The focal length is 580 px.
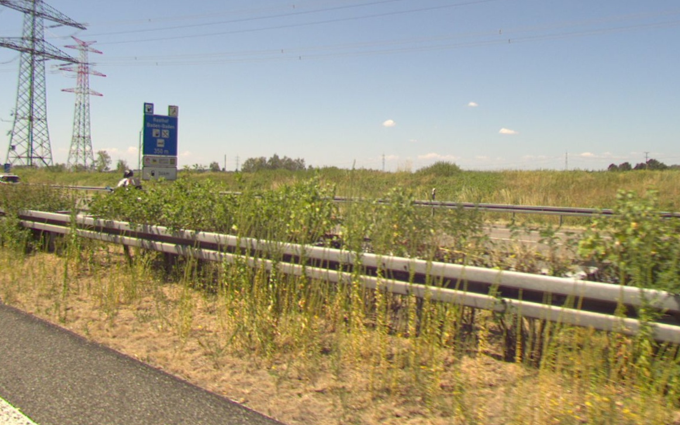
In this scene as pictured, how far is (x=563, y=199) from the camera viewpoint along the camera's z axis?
84.7ft

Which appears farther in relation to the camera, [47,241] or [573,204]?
[573,204]

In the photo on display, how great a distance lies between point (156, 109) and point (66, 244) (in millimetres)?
37202

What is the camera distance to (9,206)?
10782 millimetres

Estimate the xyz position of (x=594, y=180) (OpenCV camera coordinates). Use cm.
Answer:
(1162, -142, 2616)

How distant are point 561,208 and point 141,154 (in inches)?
1353

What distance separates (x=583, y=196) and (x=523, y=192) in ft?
9.32

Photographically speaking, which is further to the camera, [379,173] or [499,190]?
[379,173]

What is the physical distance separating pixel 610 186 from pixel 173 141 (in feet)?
114

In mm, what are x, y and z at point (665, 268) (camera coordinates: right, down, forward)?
(2148, 355, 3830)

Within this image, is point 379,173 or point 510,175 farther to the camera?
point 379,173

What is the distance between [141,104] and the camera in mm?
45846

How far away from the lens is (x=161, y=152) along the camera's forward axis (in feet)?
157

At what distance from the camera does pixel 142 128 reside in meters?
46.1

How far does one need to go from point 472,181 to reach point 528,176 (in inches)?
109

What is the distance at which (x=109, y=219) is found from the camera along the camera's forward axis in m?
8.04

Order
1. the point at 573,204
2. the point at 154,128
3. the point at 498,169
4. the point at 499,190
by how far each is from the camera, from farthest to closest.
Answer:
the point at 154,128
the point at 498,169
the point at 499,190
the point at 573,204

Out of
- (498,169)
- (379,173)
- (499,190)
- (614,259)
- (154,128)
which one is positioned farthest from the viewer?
(154,128)

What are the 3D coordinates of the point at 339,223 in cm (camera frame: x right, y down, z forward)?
(0, 10, 601)

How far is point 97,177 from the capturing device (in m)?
60.3

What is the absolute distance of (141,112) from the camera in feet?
151

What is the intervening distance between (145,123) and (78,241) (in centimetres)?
3697

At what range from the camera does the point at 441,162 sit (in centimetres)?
3240
